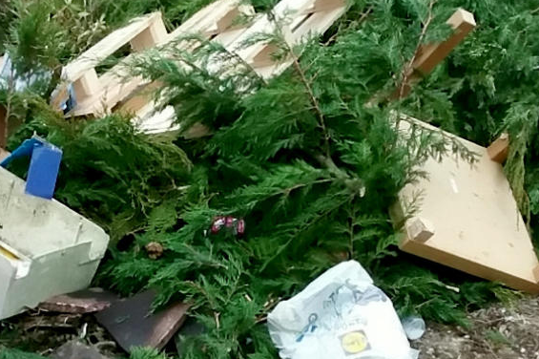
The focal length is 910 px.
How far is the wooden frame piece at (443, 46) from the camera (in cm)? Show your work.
Opposite edges: (411, 73), (471, 13)
True size ≈ 30.1 cm
Apparent size = √((471 − 411)² + (73 − 13)²) = 85 px
Depth = focal length × true size ÷ apparent size = 910 × 30.1 ÷ 85 = 322.2 cm
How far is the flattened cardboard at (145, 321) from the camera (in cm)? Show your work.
Opposite edges: (95, 317), (187, 317)
True size ≈ 27.0 cm
Apparent size = 187 − 95 = 92 px
Depth = focal length × true size ÷ apparent size = 910 × 27.0 ÷ 92 = 267.1 cm
